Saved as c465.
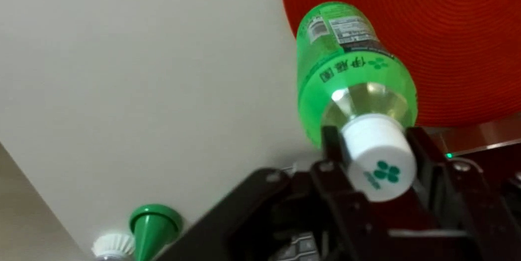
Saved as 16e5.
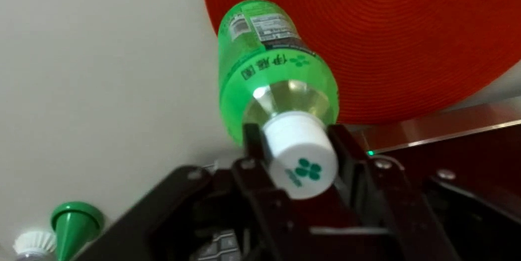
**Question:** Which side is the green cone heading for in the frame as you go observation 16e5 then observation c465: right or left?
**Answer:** right

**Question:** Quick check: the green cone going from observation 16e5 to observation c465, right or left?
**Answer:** right

